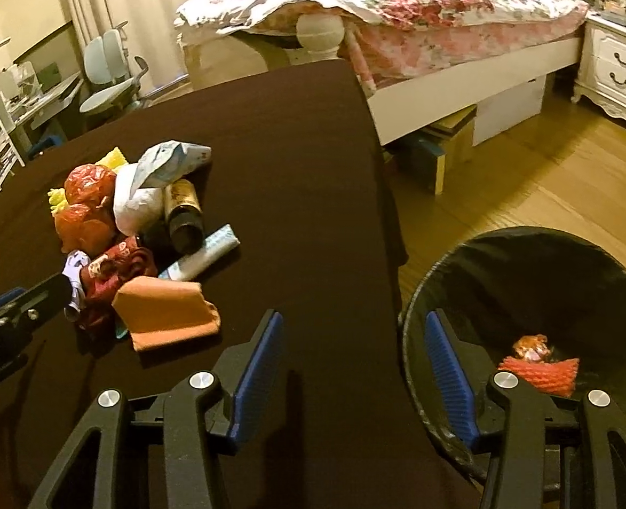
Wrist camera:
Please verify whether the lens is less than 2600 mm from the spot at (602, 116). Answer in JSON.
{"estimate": true}
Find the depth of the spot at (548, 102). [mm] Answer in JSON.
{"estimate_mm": 1272}
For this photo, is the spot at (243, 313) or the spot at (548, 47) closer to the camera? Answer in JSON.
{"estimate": "spot at (243, 313)"}
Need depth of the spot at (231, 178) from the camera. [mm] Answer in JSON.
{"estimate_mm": 235}
